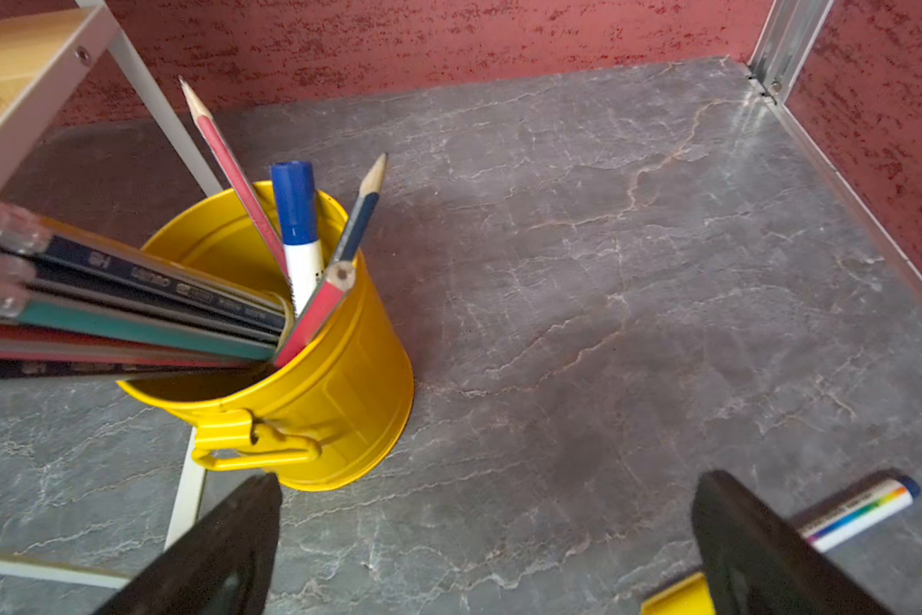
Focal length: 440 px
How far must the fingertips go to be at the yellow cup @ (x=311, y=424)?
A) 0.166 meters
B) 0.061 meters
C) 0.101 meters
D) 0.037 meters

C) 0.101 meters

